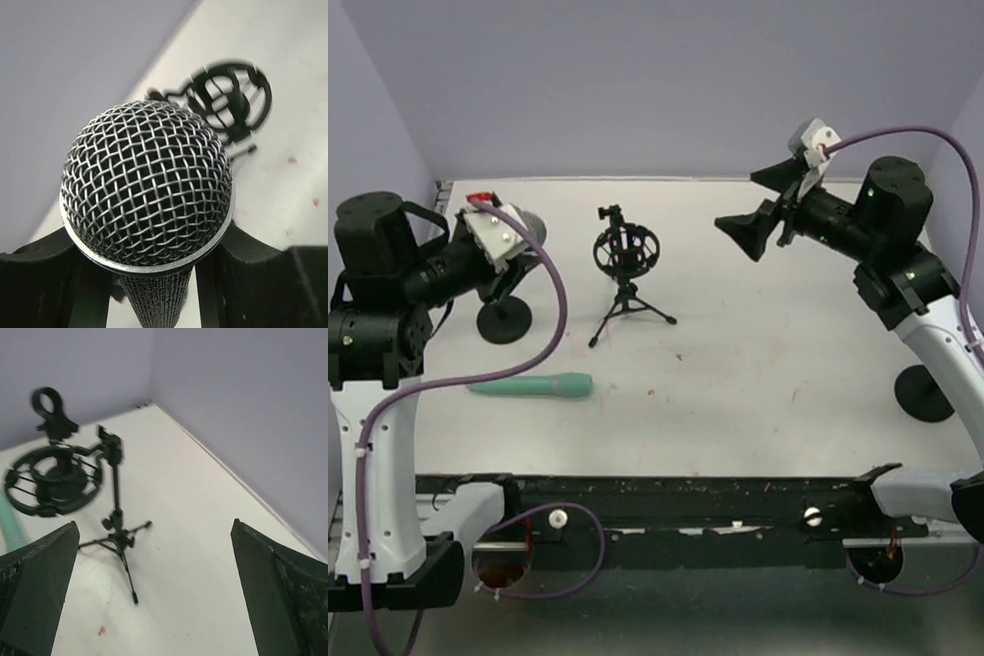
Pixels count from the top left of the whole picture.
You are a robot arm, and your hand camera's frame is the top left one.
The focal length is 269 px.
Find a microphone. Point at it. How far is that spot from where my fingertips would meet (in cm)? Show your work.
Where the fingertips would meet: pixel (156, 200), depth ≈ 14.9 cm
Microphone: pixel (145, 184), depth ≈ 7.1 cm
Ahead = object depth - fingertip depth = 7.1 - 14.9 = -7.8 cm
Right of the fingertips ≈ 0.1 cm
Down from the fingertips ≈ -1.4 cm
Total distance = √(ahead² + right² + down²) = √((-7.8)² + 0.1² + (-1.4)²) = 7.9 cm
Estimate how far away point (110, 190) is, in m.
0.072
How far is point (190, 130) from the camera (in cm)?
8.1
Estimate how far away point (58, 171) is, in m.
0.725
